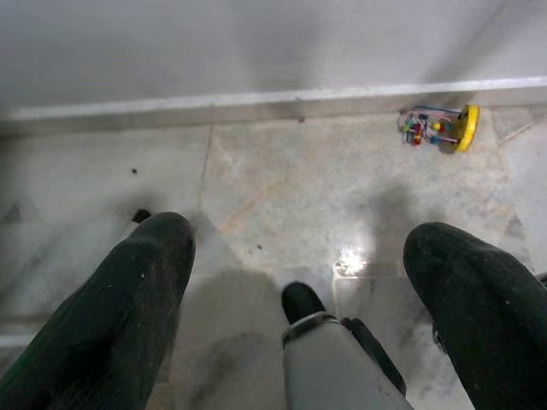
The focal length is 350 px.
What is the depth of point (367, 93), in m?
0.61
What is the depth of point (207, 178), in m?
0.68
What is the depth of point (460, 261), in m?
0.08
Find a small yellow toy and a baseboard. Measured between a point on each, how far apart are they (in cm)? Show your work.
Small yellow toy: at (438, 125), depth: about 67.3 cm
Baseboard: at (508, 91), depth: about 62.8 cm
Difference across the image: about 12.0 cm
Depth difference = 67.3 - 62.8 = 4.5 cm
Distance = sqrt(difference across the image^2 + depth difference^2) = sqrt(12.0^2 + 4.5^2) = 12.8 cm
